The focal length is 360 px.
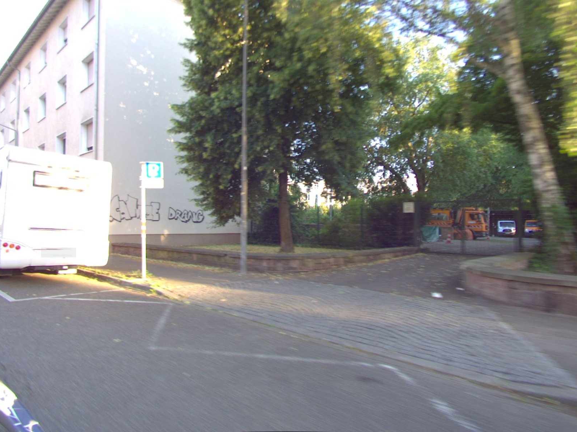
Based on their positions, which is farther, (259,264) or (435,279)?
(259,264)

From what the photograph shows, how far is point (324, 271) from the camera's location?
983 cm

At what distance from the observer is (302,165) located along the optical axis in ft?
45.4

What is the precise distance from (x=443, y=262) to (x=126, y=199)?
13.6 meters

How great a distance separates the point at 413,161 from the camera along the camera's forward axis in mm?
30690

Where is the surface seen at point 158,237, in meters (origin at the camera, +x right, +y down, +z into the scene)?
(-6.44, 1.05, 17.77)

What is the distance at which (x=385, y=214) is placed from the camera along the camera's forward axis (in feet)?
53.2

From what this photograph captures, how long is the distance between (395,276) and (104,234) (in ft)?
25.1

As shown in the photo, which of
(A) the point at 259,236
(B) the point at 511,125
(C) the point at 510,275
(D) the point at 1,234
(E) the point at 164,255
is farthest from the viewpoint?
(A) the point at 259,236

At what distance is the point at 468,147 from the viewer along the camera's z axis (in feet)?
86.6

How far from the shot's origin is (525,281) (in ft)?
18.8

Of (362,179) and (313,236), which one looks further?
(313,236)

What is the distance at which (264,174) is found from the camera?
12.5m

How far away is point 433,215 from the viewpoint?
53.2 feet

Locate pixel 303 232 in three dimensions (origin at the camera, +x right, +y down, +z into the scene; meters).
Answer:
(0.80, 0.89, 19.48)

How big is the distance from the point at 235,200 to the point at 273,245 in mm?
6468

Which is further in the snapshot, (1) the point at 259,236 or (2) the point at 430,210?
(1) the point at 259,236

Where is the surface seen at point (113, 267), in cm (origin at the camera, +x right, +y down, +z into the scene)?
(-568, 163, 1164)

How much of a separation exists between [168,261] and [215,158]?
13.1 ft

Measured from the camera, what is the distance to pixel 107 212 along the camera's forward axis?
9650mm

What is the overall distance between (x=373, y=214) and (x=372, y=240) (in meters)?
1.18

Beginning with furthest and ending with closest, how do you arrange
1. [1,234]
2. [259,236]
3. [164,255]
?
[259,236]
[164,255]
[1,234]

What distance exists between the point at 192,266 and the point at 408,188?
23.2 m
